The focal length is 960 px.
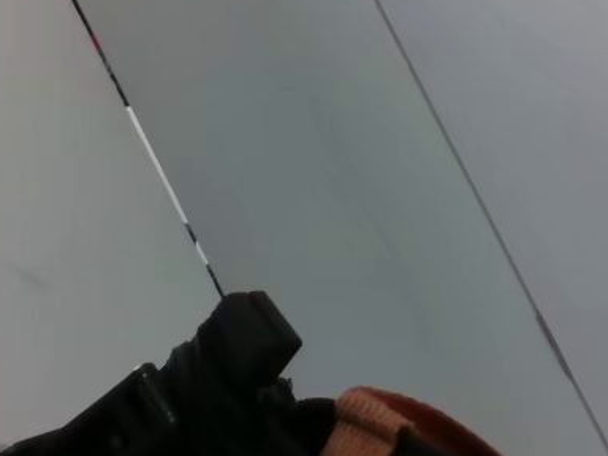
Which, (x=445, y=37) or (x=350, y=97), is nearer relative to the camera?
(x=445, y=37)

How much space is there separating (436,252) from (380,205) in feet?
0.199

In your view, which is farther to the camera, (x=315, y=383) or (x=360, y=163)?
(x=315, y=383)

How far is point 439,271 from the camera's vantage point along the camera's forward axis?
0.712 meters

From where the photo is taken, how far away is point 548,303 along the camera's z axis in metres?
0.640

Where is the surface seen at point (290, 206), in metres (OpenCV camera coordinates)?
(-0.012, -0.019, 0.833)

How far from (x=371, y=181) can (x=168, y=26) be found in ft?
0.894

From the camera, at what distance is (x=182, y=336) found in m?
0.947

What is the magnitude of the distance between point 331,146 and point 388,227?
0.263 ft

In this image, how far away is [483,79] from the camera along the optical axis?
619 millimetres

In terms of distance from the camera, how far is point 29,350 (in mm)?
883

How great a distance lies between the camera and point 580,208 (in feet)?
1.949

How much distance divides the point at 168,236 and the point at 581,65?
518mm

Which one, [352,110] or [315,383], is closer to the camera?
[352,110]

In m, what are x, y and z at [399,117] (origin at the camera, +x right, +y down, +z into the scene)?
(0.069, -0.079, 0.690)

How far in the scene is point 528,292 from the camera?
2.138ft

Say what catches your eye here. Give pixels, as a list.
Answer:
- strap (379, 428)

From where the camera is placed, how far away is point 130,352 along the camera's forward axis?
92.1 centimetres
